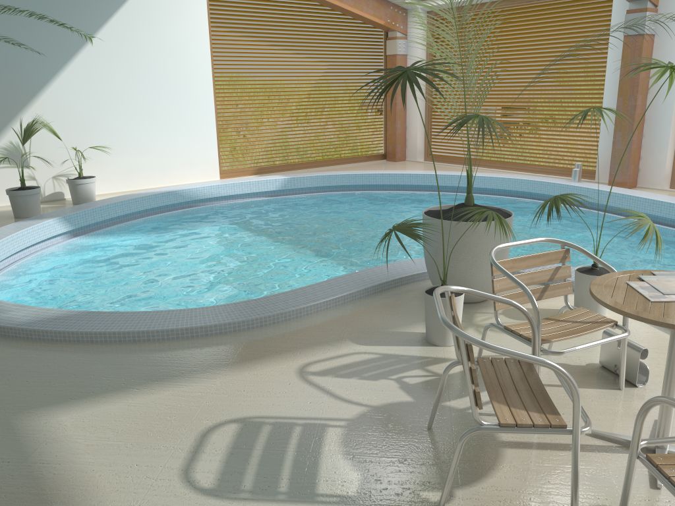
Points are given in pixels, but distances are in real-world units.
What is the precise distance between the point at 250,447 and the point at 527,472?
1199 millimetres

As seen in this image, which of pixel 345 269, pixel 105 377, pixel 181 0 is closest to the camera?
pixel 105 377

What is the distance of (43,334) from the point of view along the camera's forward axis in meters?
3.80

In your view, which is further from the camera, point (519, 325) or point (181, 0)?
point (181, 0)

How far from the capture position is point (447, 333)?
3.58 meters

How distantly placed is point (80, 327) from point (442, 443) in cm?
248

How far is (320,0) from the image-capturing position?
1073 cm

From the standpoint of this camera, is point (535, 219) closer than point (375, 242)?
No

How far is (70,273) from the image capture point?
20.1 ft

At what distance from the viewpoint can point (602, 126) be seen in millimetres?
9167

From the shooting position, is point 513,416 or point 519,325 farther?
point 519,325

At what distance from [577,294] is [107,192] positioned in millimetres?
7551

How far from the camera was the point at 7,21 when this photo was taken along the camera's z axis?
7969 millimetres

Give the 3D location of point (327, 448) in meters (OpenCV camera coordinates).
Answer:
(-0.04, 0.87, 2.62)

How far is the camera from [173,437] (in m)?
2.72

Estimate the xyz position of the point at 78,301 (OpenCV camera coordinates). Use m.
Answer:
(-2.34, 0.44, 5.29)

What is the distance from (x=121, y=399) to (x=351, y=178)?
7809 mm

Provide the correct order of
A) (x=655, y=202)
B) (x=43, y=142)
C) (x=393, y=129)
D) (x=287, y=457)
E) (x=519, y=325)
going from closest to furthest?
(x=287, y=457) < (x=519, y=325) < (x=655, y=202) < (x=43, y=142) < (x=393, y=129)

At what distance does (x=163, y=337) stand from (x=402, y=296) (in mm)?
1779

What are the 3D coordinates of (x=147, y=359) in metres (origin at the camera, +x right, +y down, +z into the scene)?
(-1.15, 0.64, 3.52)

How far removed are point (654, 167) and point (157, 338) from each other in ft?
25.7

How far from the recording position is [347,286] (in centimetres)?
450

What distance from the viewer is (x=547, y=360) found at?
2.01m
